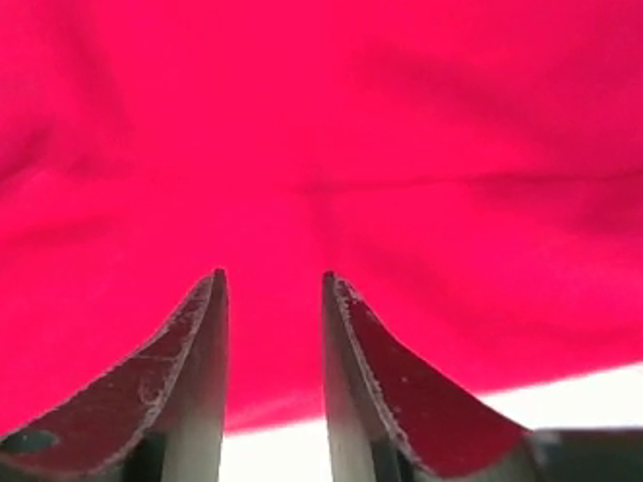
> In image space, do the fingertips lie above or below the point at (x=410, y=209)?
below
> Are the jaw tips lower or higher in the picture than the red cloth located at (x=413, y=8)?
lower
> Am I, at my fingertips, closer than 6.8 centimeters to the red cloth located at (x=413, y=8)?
no
